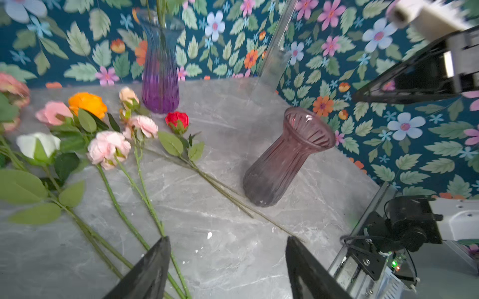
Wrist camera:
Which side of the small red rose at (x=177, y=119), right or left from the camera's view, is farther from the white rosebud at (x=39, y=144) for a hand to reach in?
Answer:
Right.
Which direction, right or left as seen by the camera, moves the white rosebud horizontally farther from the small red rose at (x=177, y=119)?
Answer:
Left.
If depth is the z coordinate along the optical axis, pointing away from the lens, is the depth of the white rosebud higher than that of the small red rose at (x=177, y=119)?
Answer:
No.
